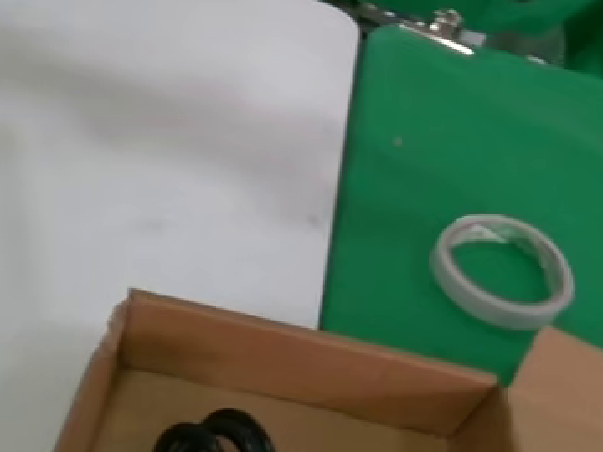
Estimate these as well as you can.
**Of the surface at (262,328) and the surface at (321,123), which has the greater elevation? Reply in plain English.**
The one that's higher is the surface at (262,328).

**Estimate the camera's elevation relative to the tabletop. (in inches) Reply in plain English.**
The lens's height over the tabletop is 11.2 inches.

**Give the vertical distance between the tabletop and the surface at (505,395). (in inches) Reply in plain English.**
Measured up from the tabletop, the surface at (505,395) is at 1.9 inches.

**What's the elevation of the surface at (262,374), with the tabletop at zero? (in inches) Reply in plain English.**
The surface at (262,374) is 1.0 inches above the tabletop.

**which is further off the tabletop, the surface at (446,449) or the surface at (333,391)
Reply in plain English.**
Of the surface at (446,449) and the surface at (333,391), the surface at (333,391) is higher.

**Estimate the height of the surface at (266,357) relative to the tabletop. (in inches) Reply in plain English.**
Relative to the tabletop, the height of the surface at (266,357) is 1.5 inches.

